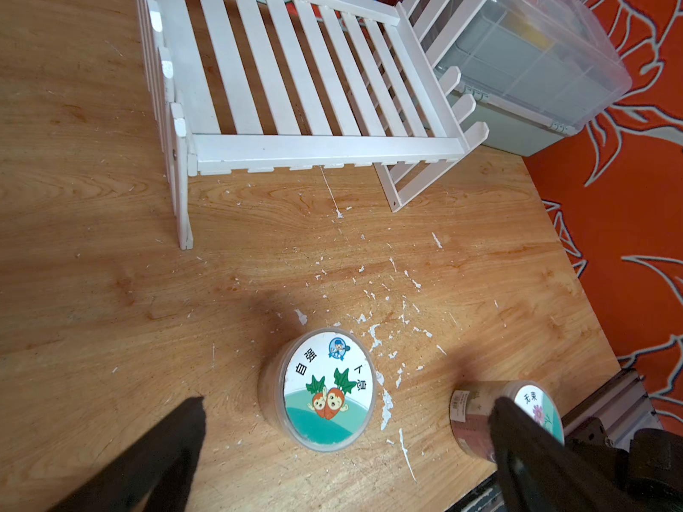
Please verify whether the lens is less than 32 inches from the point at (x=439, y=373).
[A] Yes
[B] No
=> A
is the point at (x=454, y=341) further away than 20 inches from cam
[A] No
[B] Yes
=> A
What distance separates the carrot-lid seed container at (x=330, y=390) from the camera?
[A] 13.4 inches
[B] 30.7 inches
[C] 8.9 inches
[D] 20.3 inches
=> C
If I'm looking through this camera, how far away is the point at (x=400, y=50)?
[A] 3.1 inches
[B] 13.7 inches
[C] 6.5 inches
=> B
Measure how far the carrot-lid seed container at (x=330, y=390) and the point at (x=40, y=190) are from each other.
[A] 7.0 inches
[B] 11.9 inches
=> B
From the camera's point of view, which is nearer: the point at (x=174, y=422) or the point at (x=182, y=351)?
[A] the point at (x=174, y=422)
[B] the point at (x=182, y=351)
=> A
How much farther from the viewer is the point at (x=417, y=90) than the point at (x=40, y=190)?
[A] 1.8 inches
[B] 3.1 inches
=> B
